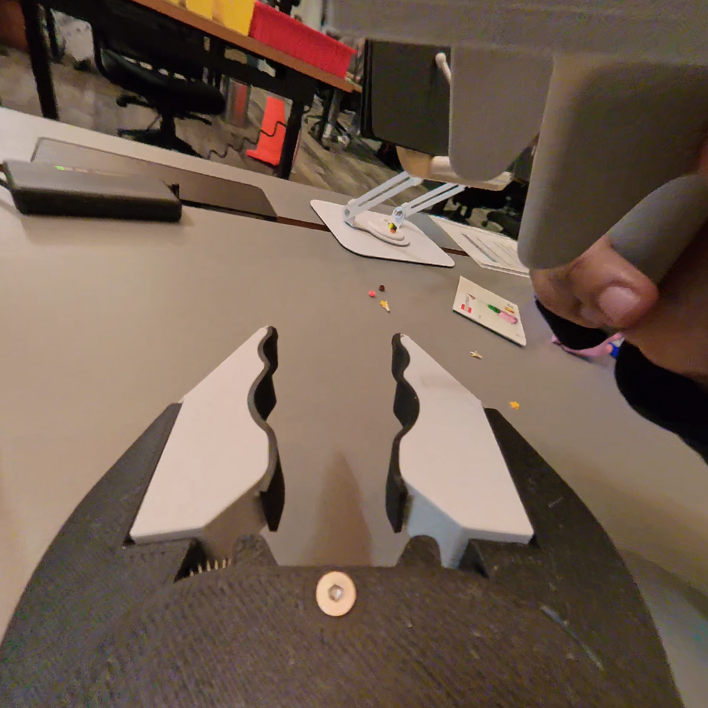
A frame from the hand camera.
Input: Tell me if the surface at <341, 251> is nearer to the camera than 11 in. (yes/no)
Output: no
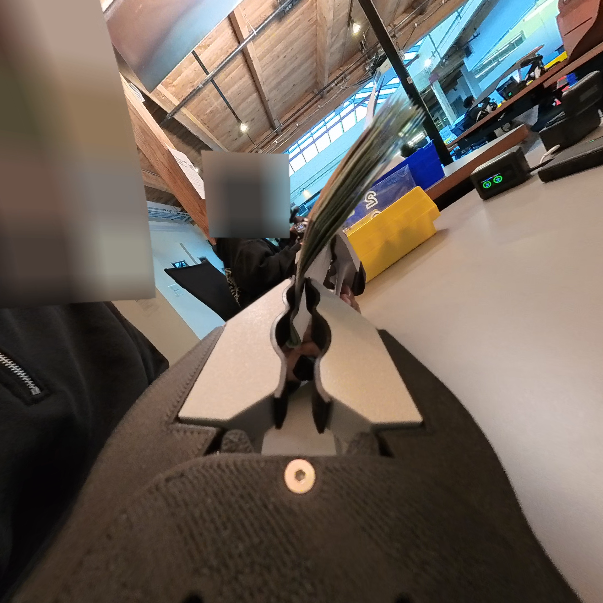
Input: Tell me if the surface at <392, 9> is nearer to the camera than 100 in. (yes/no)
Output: no
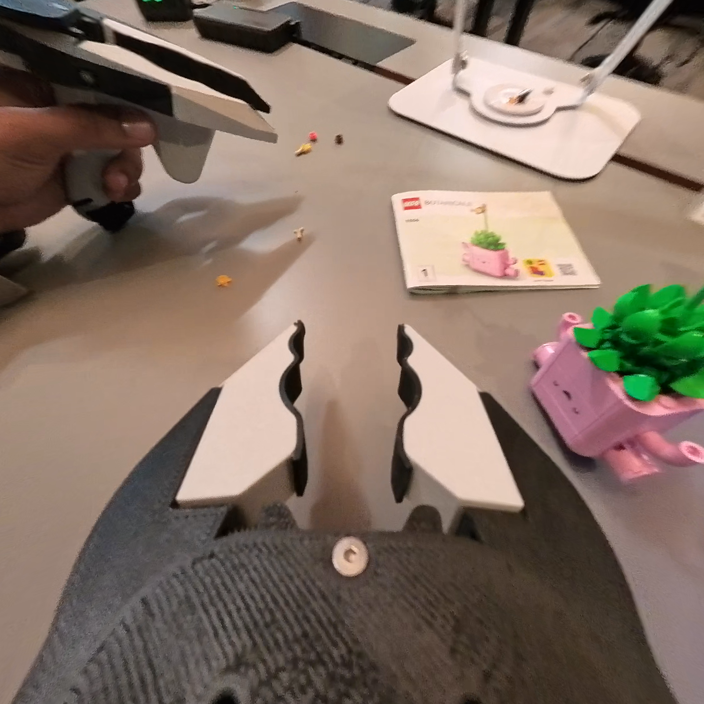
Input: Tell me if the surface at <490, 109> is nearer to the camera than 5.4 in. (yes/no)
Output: no
